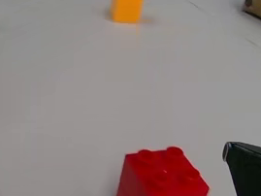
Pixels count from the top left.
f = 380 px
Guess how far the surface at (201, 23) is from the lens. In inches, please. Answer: 20.1in
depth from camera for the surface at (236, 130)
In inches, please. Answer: 11.7in
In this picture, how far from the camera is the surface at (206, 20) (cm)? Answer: 52.7cm
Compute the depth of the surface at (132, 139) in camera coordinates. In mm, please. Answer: 264mm
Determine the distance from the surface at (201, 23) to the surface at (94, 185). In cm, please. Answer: 34.4cm
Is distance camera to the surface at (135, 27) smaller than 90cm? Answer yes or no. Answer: yes
